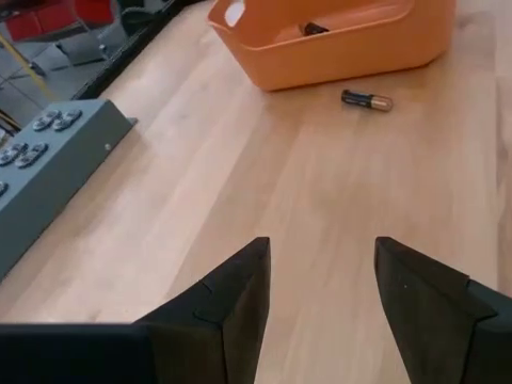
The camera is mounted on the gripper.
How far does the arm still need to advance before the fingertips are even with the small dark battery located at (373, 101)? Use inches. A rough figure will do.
Approximately 7 inches.
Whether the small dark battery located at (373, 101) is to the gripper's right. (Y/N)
Y.
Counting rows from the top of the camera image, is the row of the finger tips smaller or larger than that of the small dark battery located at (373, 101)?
Larger.
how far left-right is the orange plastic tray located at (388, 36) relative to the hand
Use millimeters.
58 millimeters to the right.
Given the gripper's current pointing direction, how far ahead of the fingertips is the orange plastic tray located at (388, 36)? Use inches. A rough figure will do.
Approximately 7 inches.
